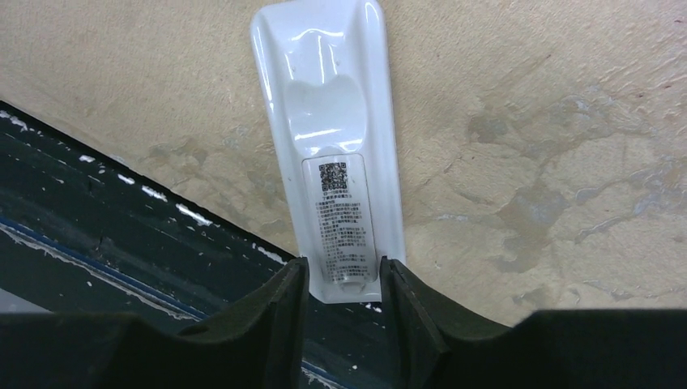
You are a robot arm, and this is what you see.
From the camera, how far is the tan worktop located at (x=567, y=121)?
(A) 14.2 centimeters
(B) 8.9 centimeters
(A)

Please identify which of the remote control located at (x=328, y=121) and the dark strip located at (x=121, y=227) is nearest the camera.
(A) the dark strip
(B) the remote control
(B)

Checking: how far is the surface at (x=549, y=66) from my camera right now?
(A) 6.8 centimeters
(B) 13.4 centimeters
(B)

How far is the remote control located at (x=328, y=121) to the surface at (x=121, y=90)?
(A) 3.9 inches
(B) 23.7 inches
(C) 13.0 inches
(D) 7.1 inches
(A)

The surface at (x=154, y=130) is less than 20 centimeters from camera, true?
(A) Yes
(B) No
(A)

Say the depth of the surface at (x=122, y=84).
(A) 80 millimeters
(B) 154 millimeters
(B)

